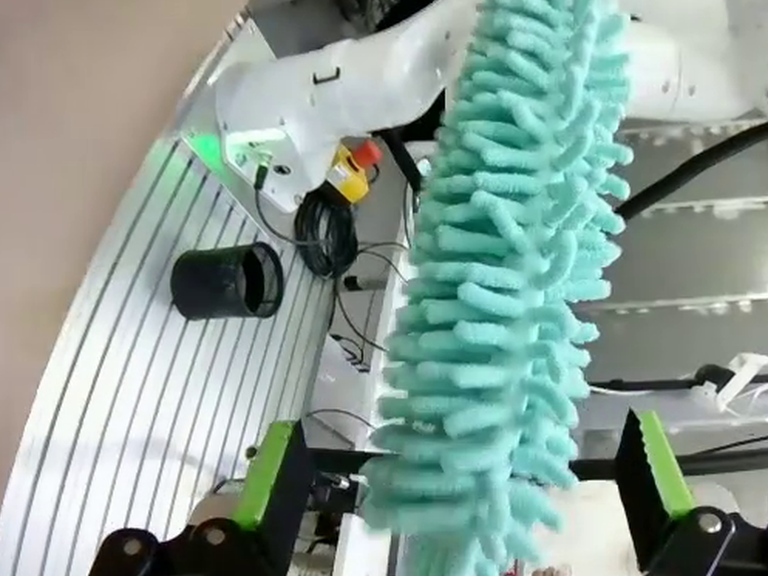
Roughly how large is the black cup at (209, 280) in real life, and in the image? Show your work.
True span ≈ 12.6 cm
Edges: (170, 282), (283, 279)
Apparent span = √((283 − 170)² + (282 − 279)²) = 113 px
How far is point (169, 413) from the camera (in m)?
0.55
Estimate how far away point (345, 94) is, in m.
0.60
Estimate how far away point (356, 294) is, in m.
0.89
